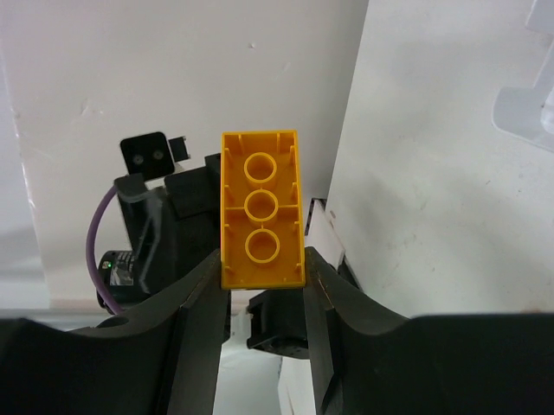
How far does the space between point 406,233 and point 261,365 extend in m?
0.716

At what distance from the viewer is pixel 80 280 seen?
27.39 inches

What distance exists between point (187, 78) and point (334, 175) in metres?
0.302

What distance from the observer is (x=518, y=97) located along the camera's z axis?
210 millimetres

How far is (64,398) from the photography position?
0.130 feet

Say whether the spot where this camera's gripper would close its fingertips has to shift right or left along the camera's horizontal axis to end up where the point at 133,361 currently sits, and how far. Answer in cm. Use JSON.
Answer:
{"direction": "left", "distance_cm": 1.7}

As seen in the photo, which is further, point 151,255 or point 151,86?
point 151,86

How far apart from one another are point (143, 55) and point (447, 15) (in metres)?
0.444

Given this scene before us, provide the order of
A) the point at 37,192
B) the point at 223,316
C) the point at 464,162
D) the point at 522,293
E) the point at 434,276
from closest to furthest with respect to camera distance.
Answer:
the point at 223,316, the point at 522,293, the point at 464,162, the point at 434,276, the point at 37,192

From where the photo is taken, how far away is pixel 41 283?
72.1cm

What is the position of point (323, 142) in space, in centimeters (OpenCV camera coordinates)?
(8.7, -13.3, 67.1)

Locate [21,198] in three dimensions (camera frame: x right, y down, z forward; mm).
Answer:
(-484, -22, 636)

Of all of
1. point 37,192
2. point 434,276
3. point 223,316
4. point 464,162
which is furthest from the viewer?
point 37,192

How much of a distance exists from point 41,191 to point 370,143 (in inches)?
22.34

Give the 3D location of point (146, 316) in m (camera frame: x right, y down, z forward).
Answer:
(-0.030, 0.024, 0.077)

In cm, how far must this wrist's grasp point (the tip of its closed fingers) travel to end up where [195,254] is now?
11.8

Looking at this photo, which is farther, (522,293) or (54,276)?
(54,276)

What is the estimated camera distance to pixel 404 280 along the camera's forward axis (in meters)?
0.368

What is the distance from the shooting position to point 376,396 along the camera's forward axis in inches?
1.97

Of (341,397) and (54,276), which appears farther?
(54,276)

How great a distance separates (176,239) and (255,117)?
1.381 feet

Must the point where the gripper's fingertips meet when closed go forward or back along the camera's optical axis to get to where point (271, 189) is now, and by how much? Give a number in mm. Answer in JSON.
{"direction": "back", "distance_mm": 18}

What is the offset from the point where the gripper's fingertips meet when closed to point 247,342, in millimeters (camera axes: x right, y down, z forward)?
(-34, 147, 278)

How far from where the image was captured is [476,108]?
27.6 centimetres

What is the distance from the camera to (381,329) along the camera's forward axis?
4.0 cm

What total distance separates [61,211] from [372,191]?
55.2 cm

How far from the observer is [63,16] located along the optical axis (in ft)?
1.636
